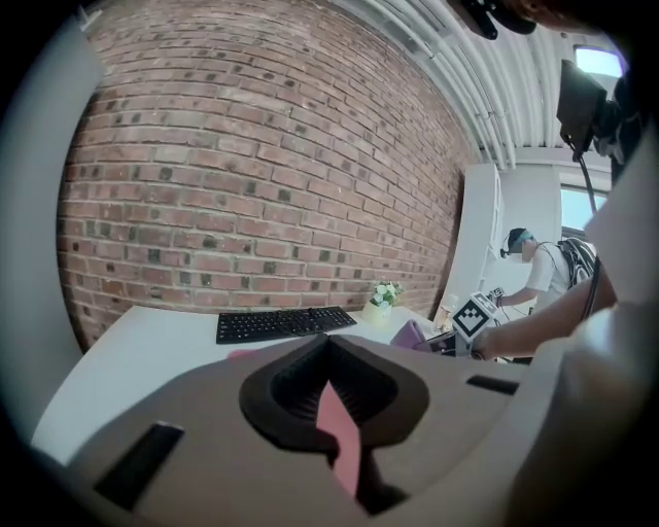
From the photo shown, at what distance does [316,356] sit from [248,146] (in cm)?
54.0

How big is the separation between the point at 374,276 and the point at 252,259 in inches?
21.32

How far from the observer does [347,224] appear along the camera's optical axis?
0.596 meters

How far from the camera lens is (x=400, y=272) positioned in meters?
0.836

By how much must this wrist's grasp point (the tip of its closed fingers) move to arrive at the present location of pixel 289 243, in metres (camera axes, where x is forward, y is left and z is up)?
(0.396, 0.134, 0.113)

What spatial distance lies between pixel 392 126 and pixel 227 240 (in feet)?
2.896

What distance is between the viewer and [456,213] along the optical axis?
1.098m

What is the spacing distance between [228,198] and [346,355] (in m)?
0.485

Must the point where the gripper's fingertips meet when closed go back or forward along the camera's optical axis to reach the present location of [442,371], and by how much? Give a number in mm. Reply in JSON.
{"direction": "back", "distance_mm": 57}

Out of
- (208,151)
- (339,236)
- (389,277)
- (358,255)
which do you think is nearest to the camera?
(208,151)

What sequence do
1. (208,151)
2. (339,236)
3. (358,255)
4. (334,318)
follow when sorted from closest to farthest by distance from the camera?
1. (208,151)
2. (334,318)
3. (339,236)
4. (358,255)

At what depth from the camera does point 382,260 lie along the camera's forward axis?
2.429 feet

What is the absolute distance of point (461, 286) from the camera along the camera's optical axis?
994 mm

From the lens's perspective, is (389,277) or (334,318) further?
(389,277)

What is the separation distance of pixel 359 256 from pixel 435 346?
0.449 m

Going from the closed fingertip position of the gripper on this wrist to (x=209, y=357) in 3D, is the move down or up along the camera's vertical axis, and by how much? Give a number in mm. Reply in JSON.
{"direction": "down", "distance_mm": 162}

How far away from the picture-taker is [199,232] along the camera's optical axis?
36.6 centimetres

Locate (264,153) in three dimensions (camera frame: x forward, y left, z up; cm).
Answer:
(39.7, 19.3, 32.6)

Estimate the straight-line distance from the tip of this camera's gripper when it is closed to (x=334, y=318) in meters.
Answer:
0.455

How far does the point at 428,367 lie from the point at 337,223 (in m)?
0.551

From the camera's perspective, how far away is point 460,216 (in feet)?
3.825

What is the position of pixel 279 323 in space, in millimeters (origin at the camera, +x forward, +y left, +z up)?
(442, 146, -190)

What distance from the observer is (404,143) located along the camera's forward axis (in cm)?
64.6

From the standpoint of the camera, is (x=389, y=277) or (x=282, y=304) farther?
(x=389, y=277)

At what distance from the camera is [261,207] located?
0.437 metres

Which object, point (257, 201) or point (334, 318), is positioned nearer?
point (257, 201)

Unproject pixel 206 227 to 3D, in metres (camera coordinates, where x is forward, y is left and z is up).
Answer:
(0.374, 0.347, 0.095)
